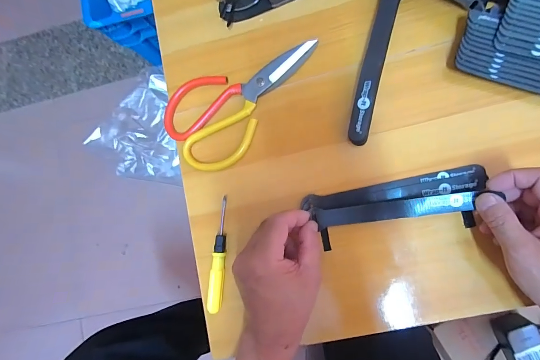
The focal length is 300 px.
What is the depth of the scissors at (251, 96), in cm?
36.2
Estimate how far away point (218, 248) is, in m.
0.338
